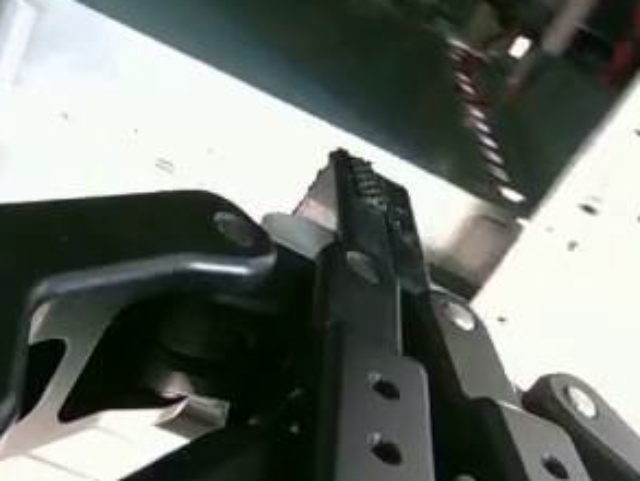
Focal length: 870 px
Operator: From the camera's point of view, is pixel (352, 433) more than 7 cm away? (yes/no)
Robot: yes
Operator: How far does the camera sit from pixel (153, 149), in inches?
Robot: about 9 in
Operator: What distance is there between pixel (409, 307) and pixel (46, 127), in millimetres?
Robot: about 130 mm
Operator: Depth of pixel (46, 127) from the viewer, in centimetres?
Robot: about 22 cm
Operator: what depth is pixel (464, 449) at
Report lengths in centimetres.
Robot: about 10 cm
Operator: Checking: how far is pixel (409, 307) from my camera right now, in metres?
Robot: about 0.13 m
